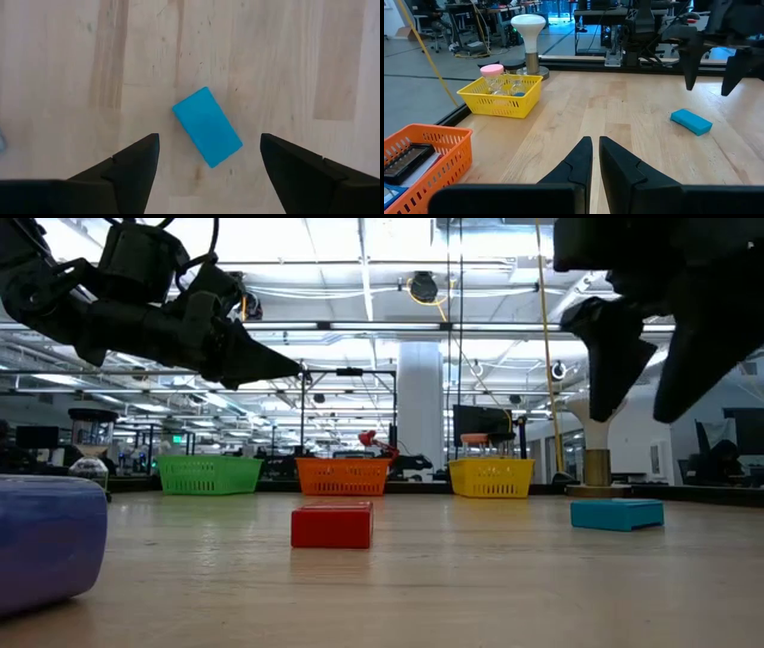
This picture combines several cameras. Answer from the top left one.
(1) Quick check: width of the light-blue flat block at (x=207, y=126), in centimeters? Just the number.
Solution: 3.5
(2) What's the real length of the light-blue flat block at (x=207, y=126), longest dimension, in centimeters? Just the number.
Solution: 6.2
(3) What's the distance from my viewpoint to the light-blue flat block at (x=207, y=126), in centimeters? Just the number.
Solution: 16.2
